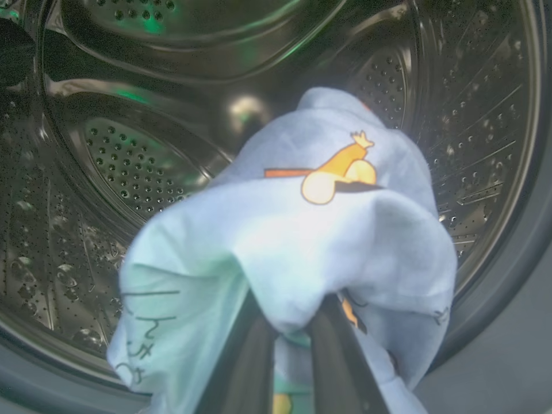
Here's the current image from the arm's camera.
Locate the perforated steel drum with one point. (133, 166)
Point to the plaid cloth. I can't see the plaid cloth here.
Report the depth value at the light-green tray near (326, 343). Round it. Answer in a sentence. I can't see the light-green tray here.
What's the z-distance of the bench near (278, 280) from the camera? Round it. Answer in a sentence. I can't see the bench here.
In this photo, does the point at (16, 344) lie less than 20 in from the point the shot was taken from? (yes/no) Yes
